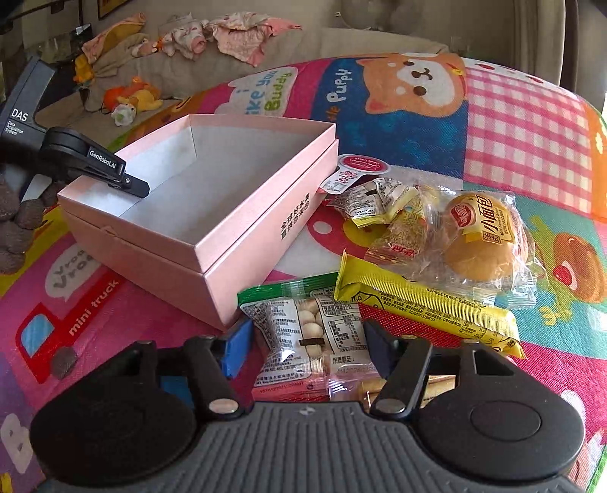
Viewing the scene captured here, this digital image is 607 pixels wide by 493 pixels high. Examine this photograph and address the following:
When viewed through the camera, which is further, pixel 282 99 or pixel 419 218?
pixel 282 99

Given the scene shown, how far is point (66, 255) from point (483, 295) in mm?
365

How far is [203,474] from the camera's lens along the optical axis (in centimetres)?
3.6

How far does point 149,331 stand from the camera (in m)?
0.166

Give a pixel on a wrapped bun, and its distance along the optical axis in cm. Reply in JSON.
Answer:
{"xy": [482, 235], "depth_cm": 14.3}

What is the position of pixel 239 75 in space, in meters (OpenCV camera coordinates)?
(-0.277, -0.754, 0.985)

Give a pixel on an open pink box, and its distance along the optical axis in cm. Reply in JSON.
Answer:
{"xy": [242, 212], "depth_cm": 15.0}

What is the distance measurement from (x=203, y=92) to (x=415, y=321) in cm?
49.4

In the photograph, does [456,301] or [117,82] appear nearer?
[456,301]

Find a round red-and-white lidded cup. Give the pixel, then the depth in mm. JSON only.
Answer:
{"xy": [360, 167], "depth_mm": 280}

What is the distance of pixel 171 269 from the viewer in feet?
0.469

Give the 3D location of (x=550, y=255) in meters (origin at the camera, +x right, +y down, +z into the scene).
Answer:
(0.244, -0.001, 0.206)

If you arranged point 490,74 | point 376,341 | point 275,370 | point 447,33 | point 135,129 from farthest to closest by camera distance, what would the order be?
1. point 447,33
2. point 135,129
3. point 490,74
4. point 275,370
5. point 376,341

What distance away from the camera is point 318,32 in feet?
2.625

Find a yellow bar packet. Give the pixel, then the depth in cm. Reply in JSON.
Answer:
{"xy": [424, 307], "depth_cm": 14.8}

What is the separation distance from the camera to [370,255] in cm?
19.3

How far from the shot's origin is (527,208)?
24.7cm

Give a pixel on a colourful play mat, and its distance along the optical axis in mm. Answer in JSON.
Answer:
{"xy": [511, 125], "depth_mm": 255}

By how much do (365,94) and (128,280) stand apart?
34.0 centimetres

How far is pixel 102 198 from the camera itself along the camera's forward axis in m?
0.228

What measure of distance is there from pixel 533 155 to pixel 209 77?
4.130 ft

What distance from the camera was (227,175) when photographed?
294mm
